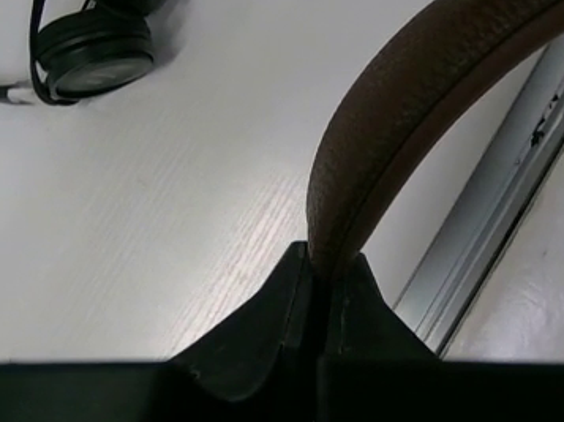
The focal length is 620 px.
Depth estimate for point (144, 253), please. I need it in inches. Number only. 17
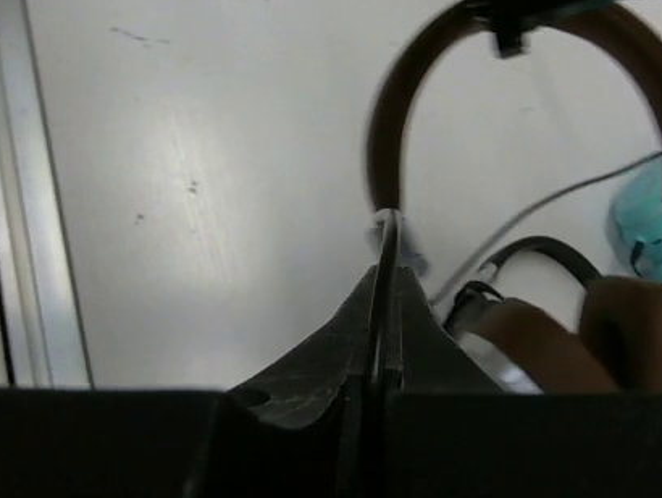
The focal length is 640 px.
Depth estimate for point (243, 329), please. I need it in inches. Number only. 17
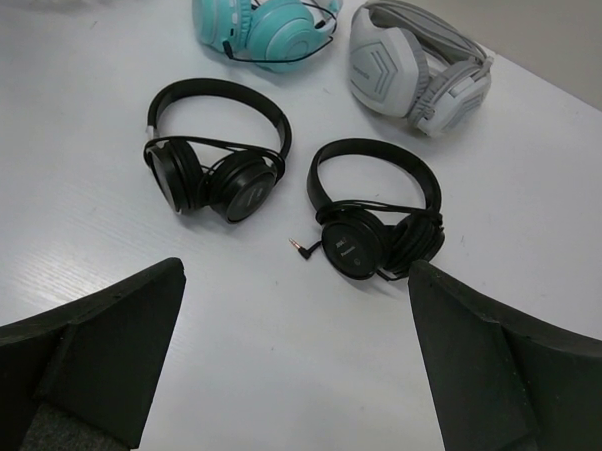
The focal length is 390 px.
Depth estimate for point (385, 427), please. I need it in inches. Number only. 14
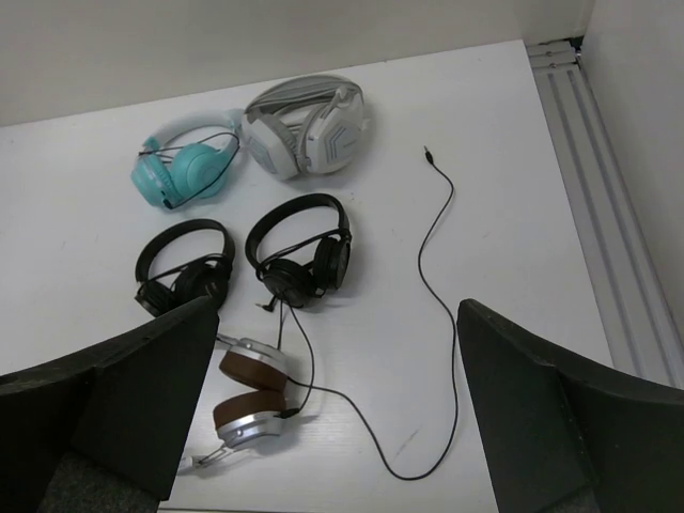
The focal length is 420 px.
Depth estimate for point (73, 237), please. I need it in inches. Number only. 28
